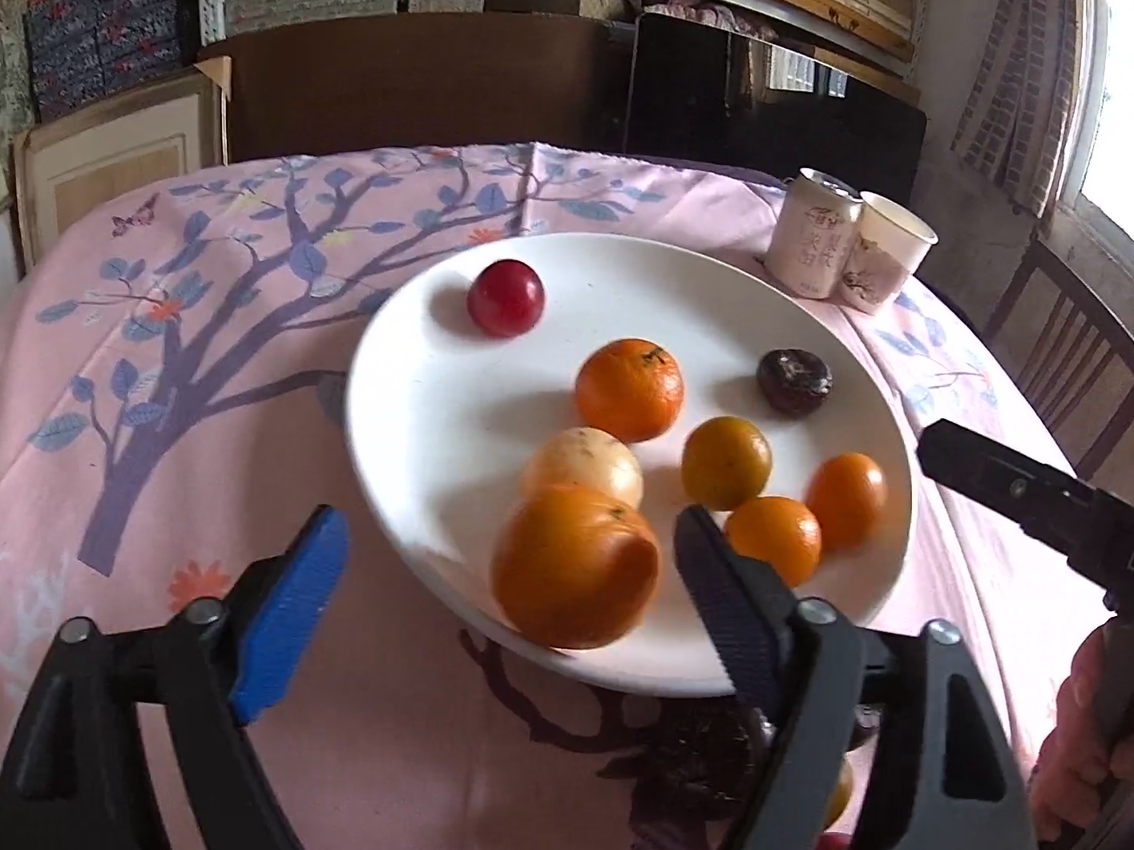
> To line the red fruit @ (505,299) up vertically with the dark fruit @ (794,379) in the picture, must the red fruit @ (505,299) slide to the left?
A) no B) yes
A
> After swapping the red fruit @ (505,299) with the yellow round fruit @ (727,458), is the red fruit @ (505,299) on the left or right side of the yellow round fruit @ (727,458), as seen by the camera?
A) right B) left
A
